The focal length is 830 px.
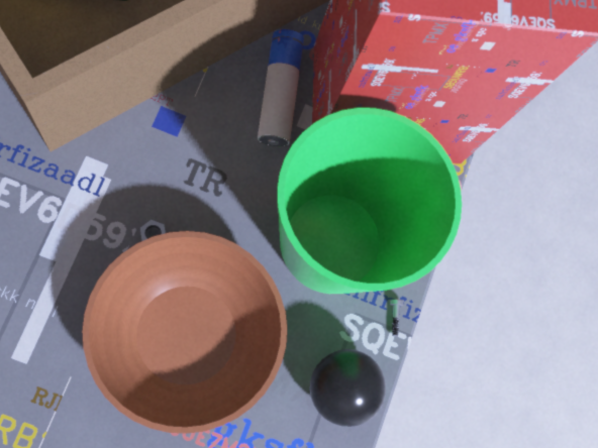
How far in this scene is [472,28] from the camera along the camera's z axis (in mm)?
318

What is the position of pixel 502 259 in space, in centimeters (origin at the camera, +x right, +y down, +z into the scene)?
(34.6, 6.1, 140.0)

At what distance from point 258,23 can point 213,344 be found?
0.591 feet

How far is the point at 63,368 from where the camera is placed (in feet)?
1.424

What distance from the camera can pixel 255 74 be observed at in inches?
19.07

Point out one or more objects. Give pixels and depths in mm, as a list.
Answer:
- cup (366, 203): 465 mm
- box (452, 46): 335 mm

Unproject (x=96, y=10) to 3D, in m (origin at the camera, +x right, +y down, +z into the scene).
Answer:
(-0.116, -0.122, 0.477)

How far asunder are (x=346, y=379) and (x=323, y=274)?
0.079 m

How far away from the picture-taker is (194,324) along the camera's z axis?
0.444 m

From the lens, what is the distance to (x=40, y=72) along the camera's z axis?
18.28 inches

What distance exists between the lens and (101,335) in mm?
420

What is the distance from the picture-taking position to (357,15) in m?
0.357

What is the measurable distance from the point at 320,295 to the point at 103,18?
0.200m

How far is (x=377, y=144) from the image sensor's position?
0.405 meters

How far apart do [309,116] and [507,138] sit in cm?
103.7
